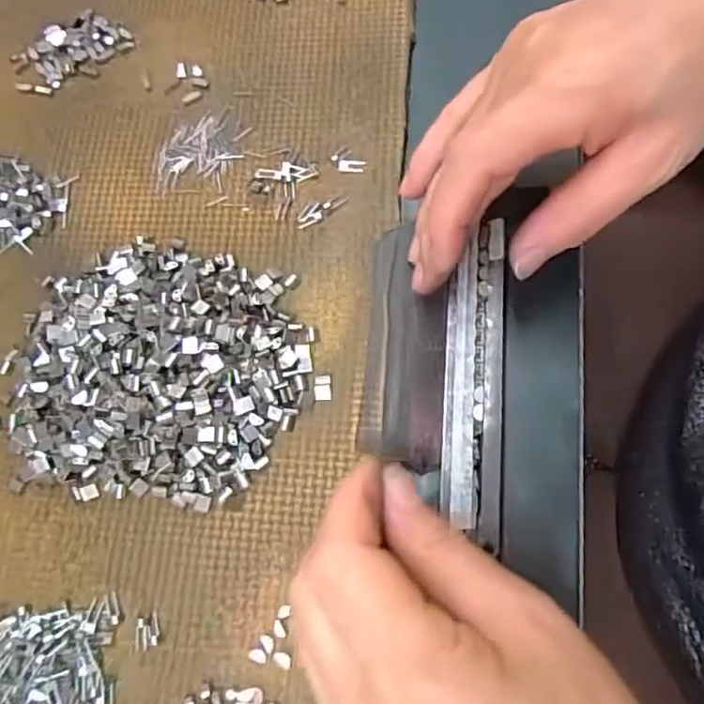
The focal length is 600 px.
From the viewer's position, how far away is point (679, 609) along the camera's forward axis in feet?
0.99

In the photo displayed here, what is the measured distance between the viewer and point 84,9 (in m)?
0.33

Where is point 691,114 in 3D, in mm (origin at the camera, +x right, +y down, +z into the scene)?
(110, -77, 195)

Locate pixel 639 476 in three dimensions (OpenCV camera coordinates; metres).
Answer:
(0.163, 0.070, 0.341)

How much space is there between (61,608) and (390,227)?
0.21 m

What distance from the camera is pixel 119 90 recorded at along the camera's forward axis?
319mm

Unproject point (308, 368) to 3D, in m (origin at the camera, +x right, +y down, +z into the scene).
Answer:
(-0.019, 0.007, 0.260)

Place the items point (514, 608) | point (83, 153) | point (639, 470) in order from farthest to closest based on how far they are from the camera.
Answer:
point (639, 470)
point (83, 153)
point (514, 608)

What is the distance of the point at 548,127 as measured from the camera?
0.19 metres

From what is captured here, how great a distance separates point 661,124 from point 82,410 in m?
0.24

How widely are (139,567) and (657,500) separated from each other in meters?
0.26

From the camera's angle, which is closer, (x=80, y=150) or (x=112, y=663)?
(x=112, y=663)

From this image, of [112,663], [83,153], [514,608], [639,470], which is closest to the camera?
[514,608]

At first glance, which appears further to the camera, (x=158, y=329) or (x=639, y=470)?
(x=639, y=470)

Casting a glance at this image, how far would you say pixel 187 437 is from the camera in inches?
9.74

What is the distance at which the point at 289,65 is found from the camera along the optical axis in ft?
1.02

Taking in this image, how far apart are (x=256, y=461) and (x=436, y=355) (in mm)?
87

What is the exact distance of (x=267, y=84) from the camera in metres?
0.31

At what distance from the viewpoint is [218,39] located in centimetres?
32.1

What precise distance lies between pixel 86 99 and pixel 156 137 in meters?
0.05

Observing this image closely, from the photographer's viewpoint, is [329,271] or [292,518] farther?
[329,271]

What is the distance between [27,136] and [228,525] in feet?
0.75

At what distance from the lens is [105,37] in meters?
0.33
